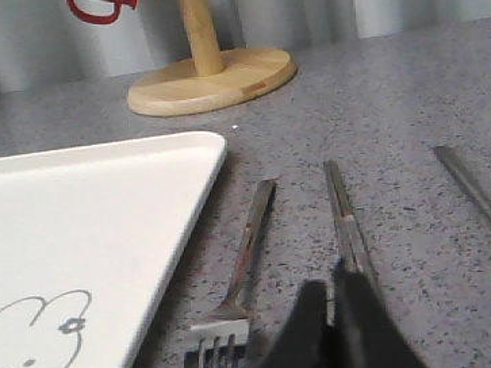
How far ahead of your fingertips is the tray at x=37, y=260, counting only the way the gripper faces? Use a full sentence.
Measured along the approach axis, the fingertips are short of the tray at x=37, y=260 by 0.208 m.
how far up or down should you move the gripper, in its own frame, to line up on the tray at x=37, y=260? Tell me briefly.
You'd move 0.109 m down.
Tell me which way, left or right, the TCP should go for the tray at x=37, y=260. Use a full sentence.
Relative to the gripper, the tray at x=37, y=260 is on the left.
